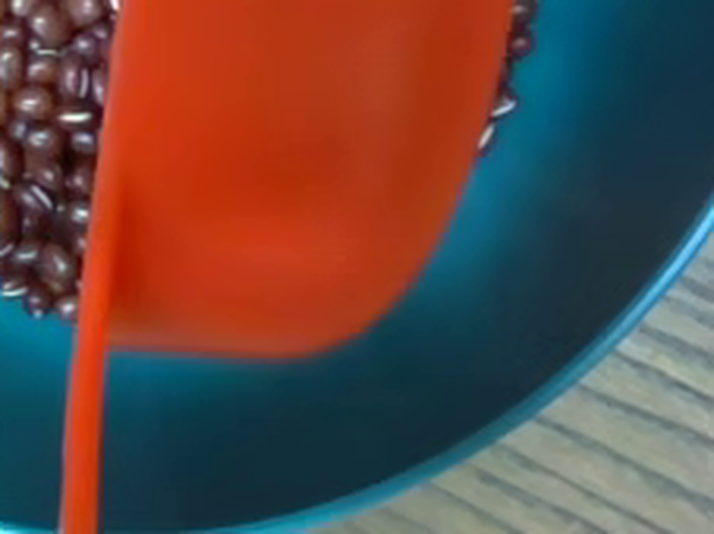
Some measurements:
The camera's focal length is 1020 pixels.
(1) please estimate depth for pixel <630, 381>
[A] 35.8 centimeters
[B] 23.0 centimeters
Solution: B
(2) Which lies at a shorter distance from the camera: pixel <206, 469> or pixel <70, 262>?
[A] pixel <206, 469>
[B] pixel <70, 262>
Solution: A
(3) Next, the distance between pixel <206, 469> and pixel <630, 381>.
[A] 11.6 centimeters
[B] 22.0 centimeters
Solution: A
(4) Need depth of pixel <111, 208> from the camera.
[A] 20.6 centimeters
[B] 9.5 centimeters
Solution: B
